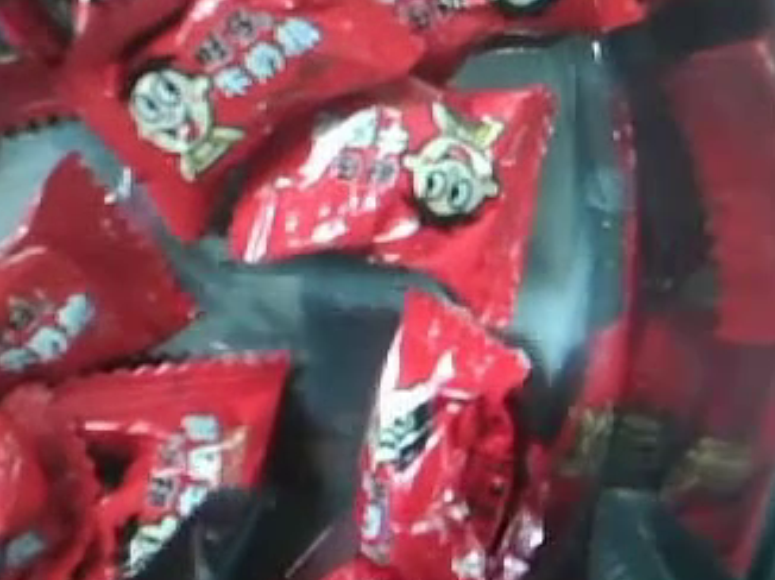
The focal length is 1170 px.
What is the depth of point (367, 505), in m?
0.160
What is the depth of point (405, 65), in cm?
15.6
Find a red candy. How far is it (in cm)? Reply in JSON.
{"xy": [417, 179], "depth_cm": 16.1}
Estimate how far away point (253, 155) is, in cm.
16.5
